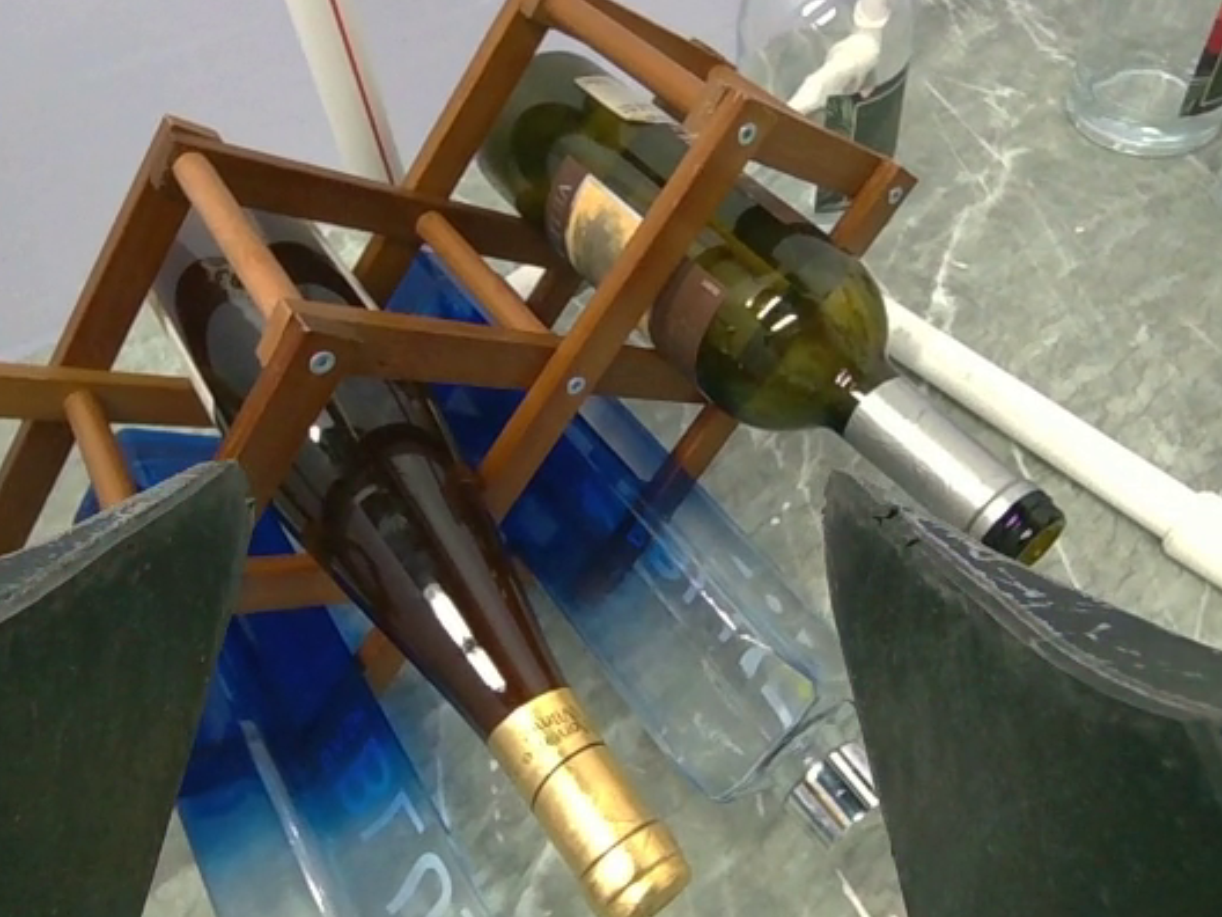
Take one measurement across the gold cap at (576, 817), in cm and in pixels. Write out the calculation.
Physical span ≈ 2.6 cm
Edges: (548, 836), (628, 785)
Span in the image = √((628 - 548)² + (836 - 785)²) = 95 px
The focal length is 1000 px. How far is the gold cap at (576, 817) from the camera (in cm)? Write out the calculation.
Distance = focal length · physical span / span in the image = 1000 · 2.6 / 95 = 27.4 cm
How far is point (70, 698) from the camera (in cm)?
9.8
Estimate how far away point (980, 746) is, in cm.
9.4
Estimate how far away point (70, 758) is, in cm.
9.8
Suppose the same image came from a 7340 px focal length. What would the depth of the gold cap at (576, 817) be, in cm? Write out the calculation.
Distance = focal length · physical span / span in the image = 7340 · 2.6 / 95 = 200.9 cm
